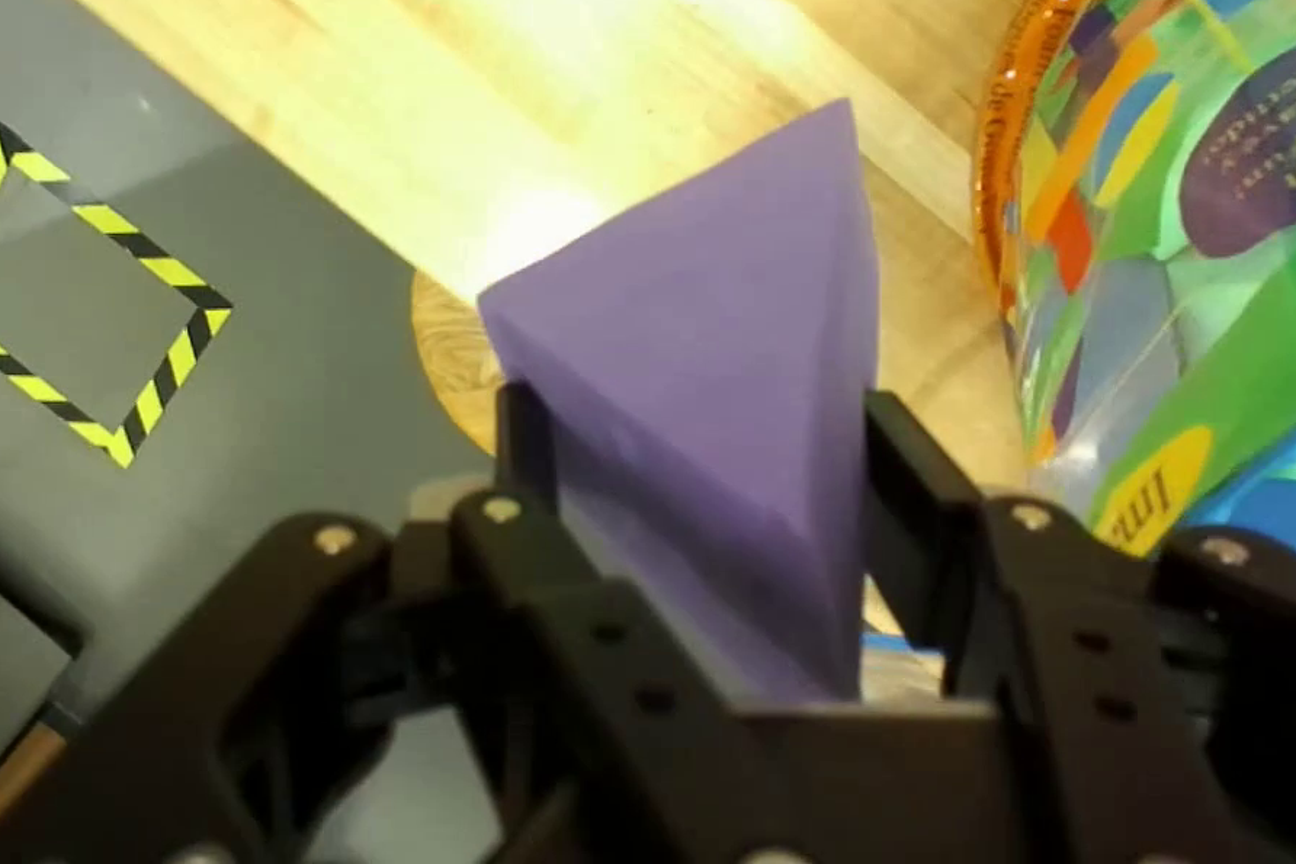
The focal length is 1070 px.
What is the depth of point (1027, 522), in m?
0.123
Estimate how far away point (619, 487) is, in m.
0.155
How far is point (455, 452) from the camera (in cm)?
180.5
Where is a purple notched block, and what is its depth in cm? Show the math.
Location: (687, 328)
Endpoints: (658, 197), (858, 653)
Size in the image = √((858 - 658)² + (653 - 197)²) = 498 px
Physical size ≈ 7.6 cm
Distance = focal length · physical size / size in the image = 1070 · 7.6 / 498 = 16.3 cm
